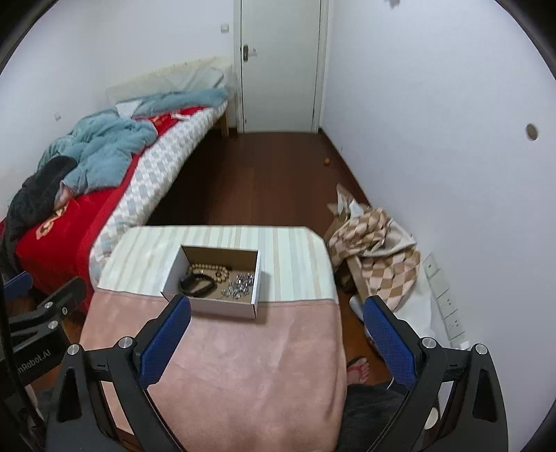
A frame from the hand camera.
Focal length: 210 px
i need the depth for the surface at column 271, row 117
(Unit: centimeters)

214.0 cm

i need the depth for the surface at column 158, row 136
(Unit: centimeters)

100.1 cm

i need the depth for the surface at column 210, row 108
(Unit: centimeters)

143.1 cm

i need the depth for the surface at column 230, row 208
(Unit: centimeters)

131.9 cm

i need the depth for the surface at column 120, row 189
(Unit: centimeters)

62.9 cm

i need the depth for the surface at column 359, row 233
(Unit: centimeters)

78.3 cm

